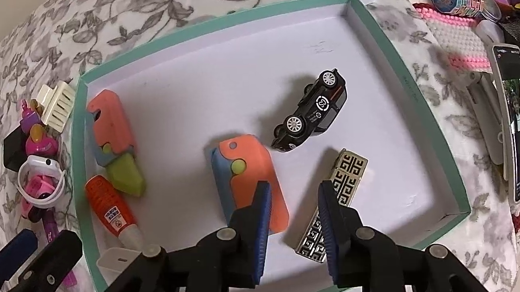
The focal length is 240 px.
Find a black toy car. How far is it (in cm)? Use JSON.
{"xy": [313, 111], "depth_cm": 16.2}
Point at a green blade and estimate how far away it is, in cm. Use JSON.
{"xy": [126, 176], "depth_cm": 15.5}
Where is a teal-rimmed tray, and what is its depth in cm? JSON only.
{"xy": [413, 91], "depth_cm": 18.3}
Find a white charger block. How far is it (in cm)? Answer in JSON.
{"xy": [118, 260], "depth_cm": 11.3}
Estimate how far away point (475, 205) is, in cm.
17.2
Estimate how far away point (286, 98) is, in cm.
19.9
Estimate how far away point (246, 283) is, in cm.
6.4
